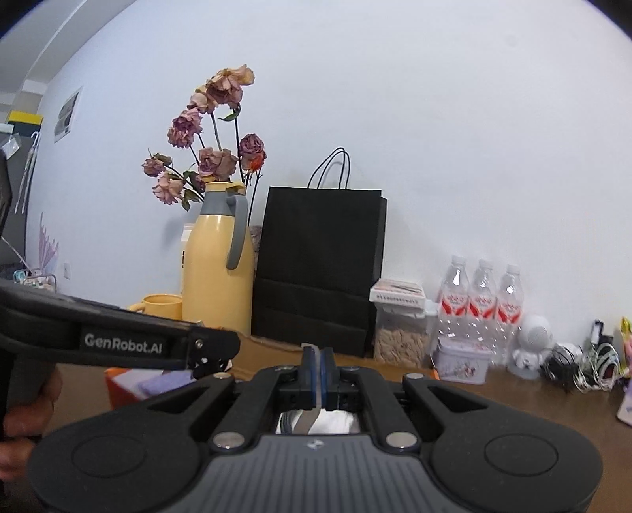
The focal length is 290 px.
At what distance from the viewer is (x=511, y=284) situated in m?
0.53

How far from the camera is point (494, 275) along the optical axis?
563 millimetres

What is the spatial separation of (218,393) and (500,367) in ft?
2.18

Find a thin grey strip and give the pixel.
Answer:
[307,420]

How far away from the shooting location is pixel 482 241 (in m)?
0.57

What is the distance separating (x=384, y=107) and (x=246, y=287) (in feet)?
1.72

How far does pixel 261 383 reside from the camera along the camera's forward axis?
0.283ft

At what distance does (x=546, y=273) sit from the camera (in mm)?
517

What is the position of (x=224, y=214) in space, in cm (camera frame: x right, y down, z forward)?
(-16.8, -12.8, 50.8)

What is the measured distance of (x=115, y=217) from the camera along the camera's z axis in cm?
97.8

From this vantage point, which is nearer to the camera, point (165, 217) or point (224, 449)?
point (224, 449)

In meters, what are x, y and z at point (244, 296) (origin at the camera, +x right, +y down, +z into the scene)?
(-0.135, 0.022, 0.541)

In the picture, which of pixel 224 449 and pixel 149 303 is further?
pixel 149 303

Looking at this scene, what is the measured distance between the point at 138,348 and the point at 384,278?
596mm

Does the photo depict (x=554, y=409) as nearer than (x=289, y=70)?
Yes

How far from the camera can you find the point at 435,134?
57.2 centimetres

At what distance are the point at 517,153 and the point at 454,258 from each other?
305 mm

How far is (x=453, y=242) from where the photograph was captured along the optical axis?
59.2cm
